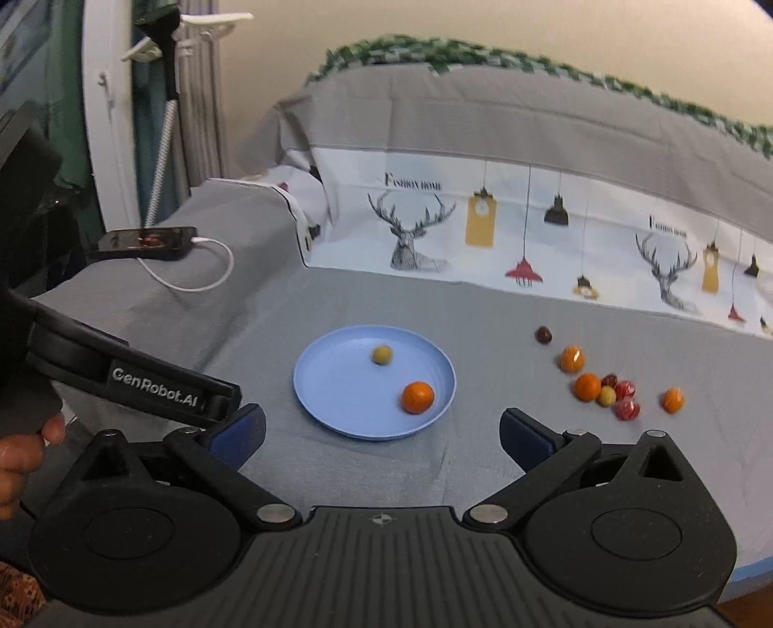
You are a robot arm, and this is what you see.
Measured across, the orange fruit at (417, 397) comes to 37mm.
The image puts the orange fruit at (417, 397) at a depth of 400mm.
